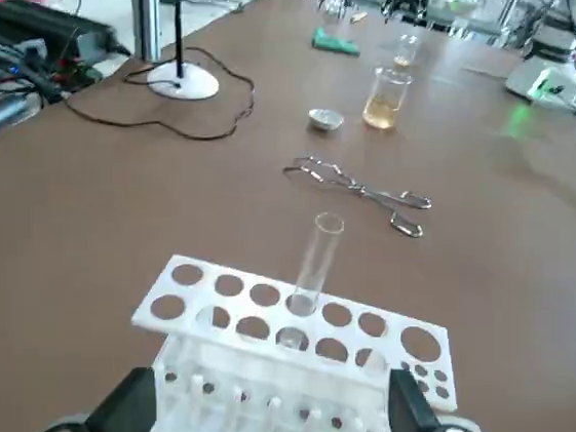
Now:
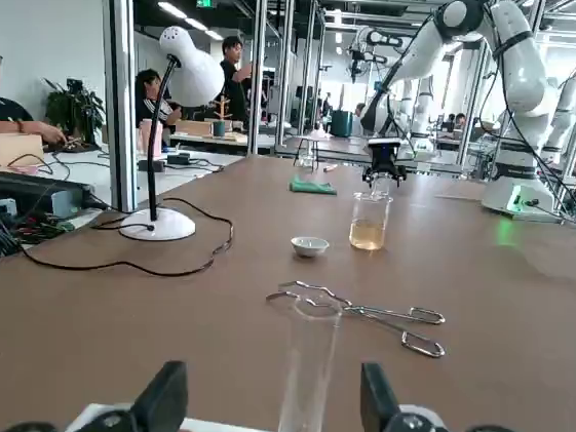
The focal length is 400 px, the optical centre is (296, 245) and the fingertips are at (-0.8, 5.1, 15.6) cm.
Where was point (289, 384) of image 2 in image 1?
[307, 257]
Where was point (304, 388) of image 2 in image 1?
[316, 261]
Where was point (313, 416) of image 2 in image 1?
[319, 281]
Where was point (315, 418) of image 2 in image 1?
[320, 282]
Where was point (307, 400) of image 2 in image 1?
[317, 269]
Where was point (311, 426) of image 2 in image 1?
[317, 284]
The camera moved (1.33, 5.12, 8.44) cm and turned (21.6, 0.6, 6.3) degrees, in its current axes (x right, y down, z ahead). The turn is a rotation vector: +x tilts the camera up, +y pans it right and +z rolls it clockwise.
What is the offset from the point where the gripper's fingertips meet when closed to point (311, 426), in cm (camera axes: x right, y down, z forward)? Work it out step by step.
Match in image 1: (317, 284)
Lens distortion: small
Without the rotation = (317, 284) rotated by (-21.6, -0.6, -6.3) degrees = (329, 447)
Disparity in y = 447 - 426 = 21 px
Pixels from centre = 447 - 245 = 202 px
Depth = (focal length * move down - pixels from centre * move ahead) / disparity = (400 * 5.12 - 202 * 8.44) / 21 = (2048 - 1704.88) / 21 = 343.12 / 21 = 16.3 cm
Right of the camera = (x - centre x) * depth / focal length = (311 - 296) * 16.3 / 400 = 0.6 cm
Down from the camera = (y - centre y) * depth / focal length = (426 - 245) * 16.3 / 400 = 7.4 cm
From the fingertips = (right, down, depth) - fingertips = (0.6, 7.4, 16.3) - (-0.8, 5.1, 15.6) = (1.4, 2.3, 0.7) cm
Would the fingertips close on that exact spot? no
